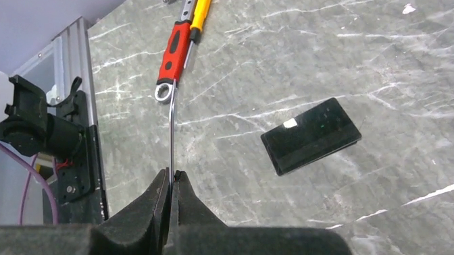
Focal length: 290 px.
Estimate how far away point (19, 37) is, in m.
0.635
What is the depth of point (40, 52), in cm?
66.7
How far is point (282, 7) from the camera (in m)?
0.389
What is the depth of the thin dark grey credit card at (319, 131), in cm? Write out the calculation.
Physical span ~ 9.0 cm
Opposite edges: (269, 155), (348, 118)
Apparent span = sqrt((348 - 269)**2 + (155 - 118)**2) = 87 px
Distance from the camera = focal length * physical span / apparent span = 290 * 9.0 / 87 = 30.0 cm
